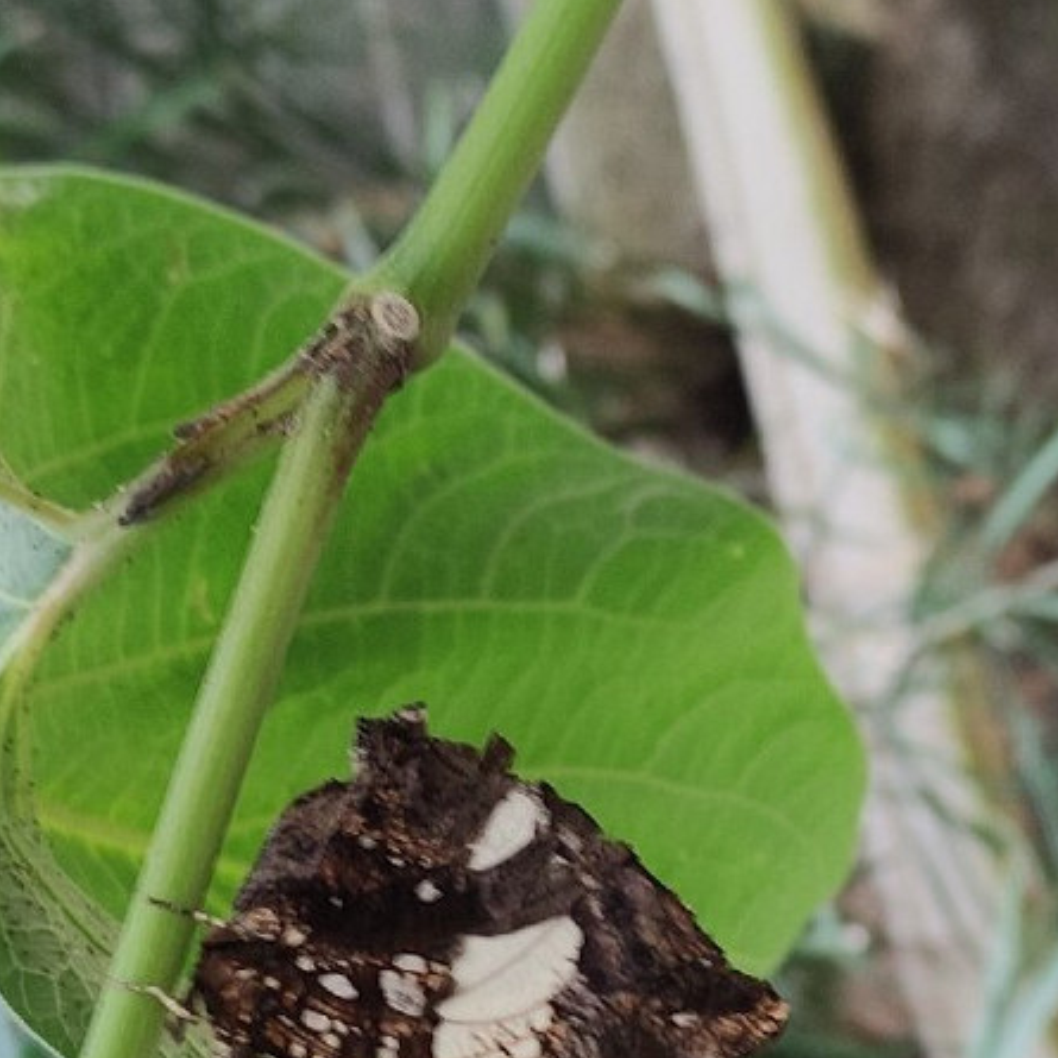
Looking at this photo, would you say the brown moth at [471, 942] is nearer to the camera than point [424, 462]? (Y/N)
Y.

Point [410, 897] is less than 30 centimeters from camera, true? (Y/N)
Y.

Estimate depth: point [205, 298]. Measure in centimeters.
~21.7 centimeters.

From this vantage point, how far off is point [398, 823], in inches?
~6.9 inches.

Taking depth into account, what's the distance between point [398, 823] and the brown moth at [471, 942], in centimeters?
~0.9 centimeters.

